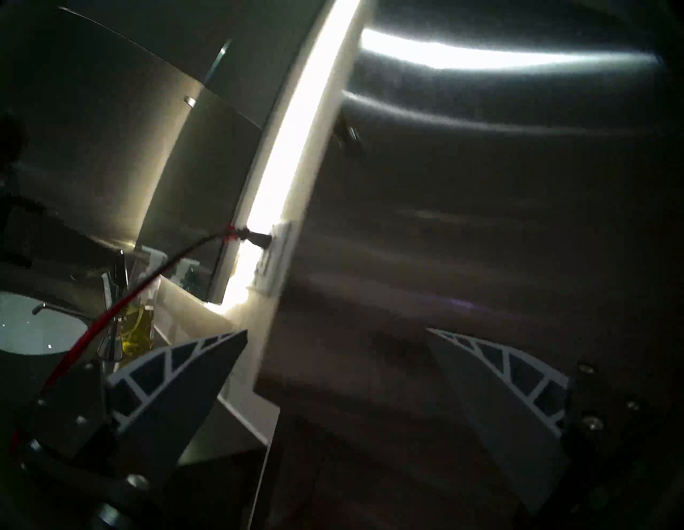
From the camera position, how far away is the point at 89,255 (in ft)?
2.64

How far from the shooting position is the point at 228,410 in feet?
1.24

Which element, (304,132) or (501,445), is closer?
(501,445)

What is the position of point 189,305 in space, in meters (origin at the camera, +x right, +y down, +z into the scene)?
(-0.329, 0.094, 0.555)

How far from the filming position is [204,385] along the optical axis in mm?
79

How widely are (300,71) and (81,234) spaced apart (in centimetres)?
94.2

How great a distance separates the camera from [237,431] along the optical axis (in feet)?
1.10

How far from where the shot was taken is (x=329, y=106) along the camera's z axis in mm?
444

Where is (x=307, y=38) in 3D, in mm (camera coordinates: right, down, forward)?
(-59, -439, 449)

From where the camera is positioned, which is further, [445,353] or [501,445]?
[445,353]

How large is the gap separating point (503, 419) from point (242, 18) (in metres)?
1.56

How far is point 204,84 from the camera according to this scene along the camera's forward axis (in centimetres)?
95.0

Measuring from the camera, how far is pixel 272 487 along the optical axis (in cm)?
28.5

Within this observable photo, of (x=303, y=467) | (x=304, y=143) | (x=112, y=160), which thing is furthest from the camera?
(x=112, y=160)

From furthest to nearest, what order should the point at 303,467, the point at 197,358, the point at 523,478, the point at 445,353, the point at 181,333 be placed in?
the point at 181,333 > the point at 303,467 > the point at 445,353 > the point at 197,358 > the point at 523,478

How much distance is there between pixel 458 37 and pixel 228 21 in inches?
47.10

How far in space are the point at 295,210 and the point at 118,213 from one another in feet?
2.86

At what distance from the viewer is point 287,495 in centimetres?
27.7

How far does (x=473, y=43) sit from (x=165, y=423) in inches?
18.26

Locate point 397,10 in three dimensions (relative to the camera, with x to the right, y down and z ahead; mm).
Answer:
(113, -480, 410)

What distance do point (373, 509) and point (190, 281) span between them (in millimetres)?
437

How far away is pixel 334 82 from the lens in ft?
1.50

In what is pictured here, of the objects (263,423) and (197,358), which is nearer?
(197,358)
